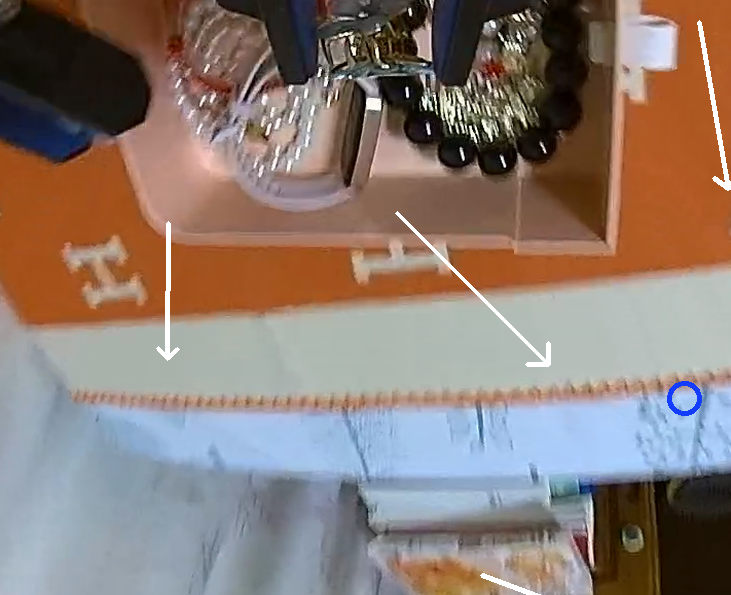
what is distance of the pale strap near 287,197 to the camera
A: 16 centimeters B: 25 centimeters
B
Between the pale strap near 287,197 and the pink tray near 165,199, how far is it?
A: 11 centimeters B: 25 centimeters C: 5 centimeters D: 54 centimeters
C
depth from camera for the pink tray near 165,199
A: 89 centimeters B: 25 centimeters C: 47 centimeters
B
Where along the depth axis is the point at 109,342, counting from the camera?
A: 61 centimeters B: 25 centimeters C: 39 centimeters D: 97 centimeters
C
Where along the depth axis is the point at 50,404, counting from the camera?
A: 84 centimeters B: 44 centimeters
B
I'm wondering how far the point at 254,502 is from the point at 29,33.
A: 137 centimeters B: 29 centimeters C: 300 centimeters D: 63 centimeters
D
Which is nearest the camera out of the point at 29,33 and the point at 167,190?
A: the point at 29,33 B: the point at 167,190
A
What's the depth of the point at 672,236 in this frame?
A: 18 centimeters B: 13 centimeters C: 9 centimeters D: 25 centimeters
D
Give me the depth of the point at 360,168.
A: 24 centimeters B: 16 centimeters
A
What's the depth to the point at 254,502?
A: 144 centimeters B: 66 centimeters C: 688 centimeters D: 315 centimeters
B
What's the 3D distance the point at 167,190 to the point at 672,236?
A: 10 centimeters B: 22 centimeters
B
